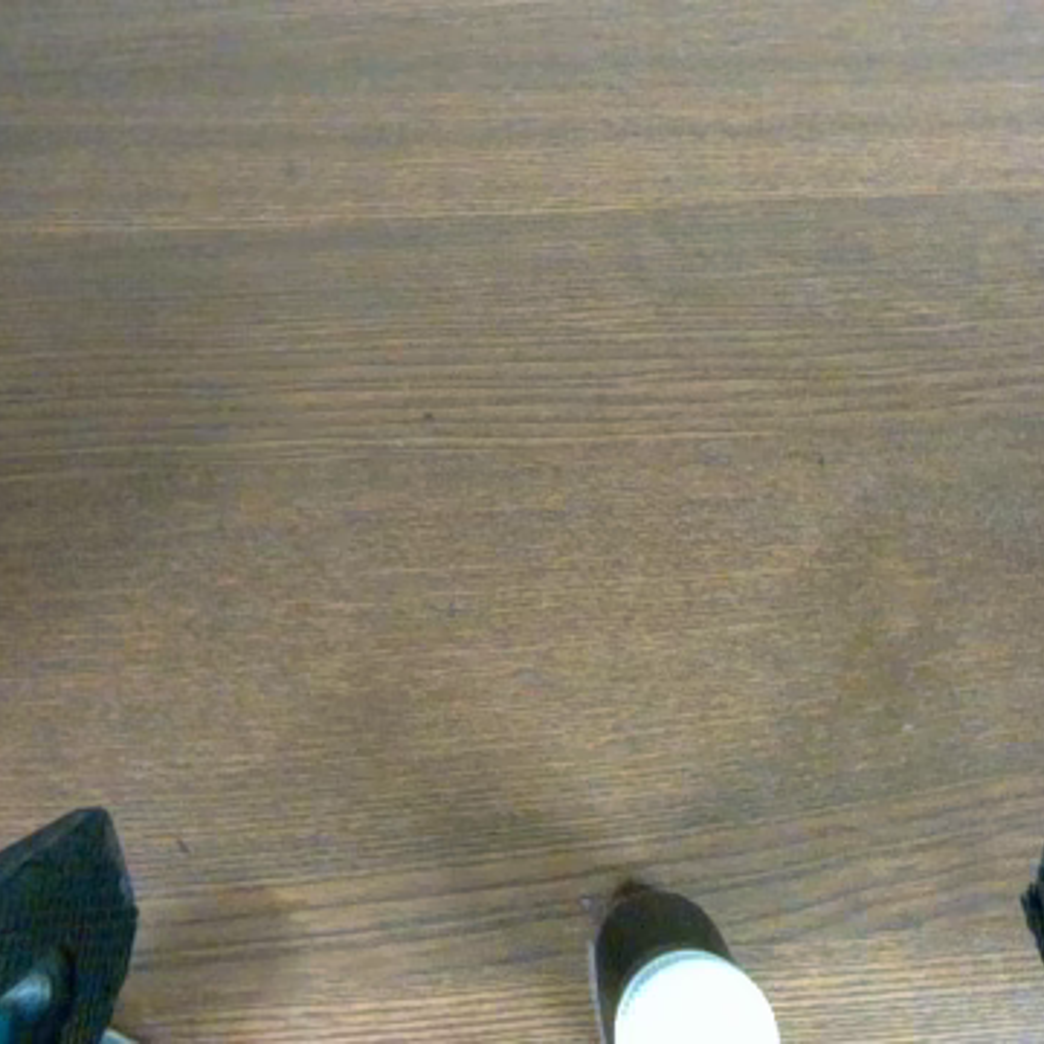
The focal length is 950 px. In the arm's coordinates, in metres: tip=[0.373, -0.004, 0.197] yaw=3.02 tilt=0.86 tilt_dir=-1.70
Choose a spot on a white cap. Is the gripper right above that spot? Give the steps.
White cap: pixel (671, 981)
Where the gripper would land: (580, 900)
Gap right in the picture ≈ 0.017 m
Gap up in the picture ≈ -0.016 m
Picture right, in the arm's axes = (cos(yaw), sin(yaw)) = (cos(3.02), sin(3.02)) = (-0.993, 0.121)
Picture up, in the arm's axes = (-sin(yaw), cos(yaw)) = (-0.121, -0.993)
Move = gap right · picture right + gap up · picture up = 0.017 · (-0.993, 0.121) + (-0.016) · (-0.121, -0.993) = (-0.015, 0.018) m
Target = tip + move = (0.373, -0.004) + (-0.015, 0.018) = (0.358, 0.014) m
Distance to move = √((-0.015)² + 0.018²) = 0.023 m
Lined up (within 0.02 m)? 0.023 ≥ 0.02, so no
